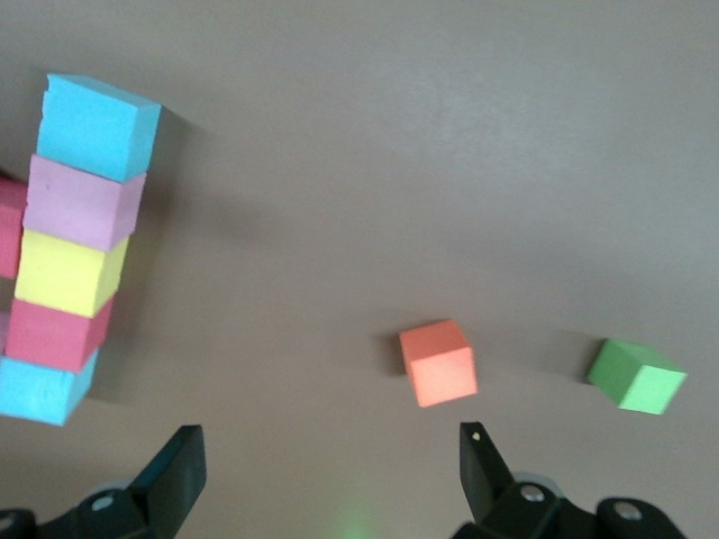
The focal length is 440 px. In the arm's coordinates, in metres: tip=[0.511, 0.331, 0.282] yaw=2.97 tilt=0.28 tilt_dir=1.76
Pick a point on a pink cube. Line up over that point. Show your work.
Pink cube: pixel (48, 337)
Spot straight below the gripper: (317, 225)
Error right in the picture: about -0.236 m
Error up in the picture: about -0.071 m
Picture right, in the arm's axes = (cos(yaw), sin(yaw)) = (cos(2.97), sin(2.97)) = (-0.985, 0.171)
Picture up, in the arm's axes = (-sin(yaw), cos(yaw)) = (-0.171, -0.985)
Move = error right * picture right + error up * picture up = -0.236 * (-0.985, 0.171) + (-0.071) * (-0.171, -0.985) = (0.245, 0.030) m
New position = tip + move = (0.511, 0.331) + (0.245, 0.030) = (0.756, 0.361) m
Length of the move = sqrt(0.245^2 + 0.030^2) = 0.247 m
Already lined up (within 0.02 m)? 0.247 >= 0.02, so no
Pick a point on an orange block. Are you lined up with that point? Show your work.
Orange block: pixel (438, 354)
Spot straight below the gripper: (317, 225)
Error right in the picture: about 0.113 m
Error up in the picture: about -0.123 m
Picture right, in the arm's axes = (cos(yaw), sin(yaw)) = (cos(2.97), sin(2.97)) = (-0.985, 0.171)
Picture up, in the arm's axes = (-sin(yaw), cos(yaw)) = (-0.171, -0.985)
Move = error right * picture right + error up * picture up = 0.113 * (-0.985, 0.171) + (-0.123) * (-0.171, -0.985) = (-0.090, 0.140) m
New position = tip + move = (0.511, 0.331) + (-0.090, 0.140) = (0.421, 0.471) m
Length of the move = sqrt((-0.090)^2 + 0.140^2) = 0.166 m
Lined up (within 0.02 m)? 0.166 >= 0.02, so no
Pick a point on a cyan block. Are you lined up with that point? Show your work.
Cyan block: pixel (98, 128)
Spot straight below the gripper: (317, 225)
Error right in the picture: about -0.157 m
Error up in the picture: about 0.099 m
Picture right, in the arm's axes = (cos(yaw), sin(yaw)) = (cos(2.97), sin(2.97)) = (-0.985, 0.171)
Picture up, in the arm's axes = (-sin(yaw), cos(yaw)) = (-0.171, -0.985)
Move = error right * picture right + error up * picture up = -0.157 * (-0.985, 0.171) + 0.099 * (-0.171, -0.985) = (0.138, -0.124) m
New position = tip + move = (0.511, 0.331) + (0.138, -0.124) = (0.649, 0.207) m
Length of the move = sqrt(0.138^2 + (-0.124)^2) = 0.186 m
Lined up (within 0.02 m)? 0.186 >= 0.02, so no
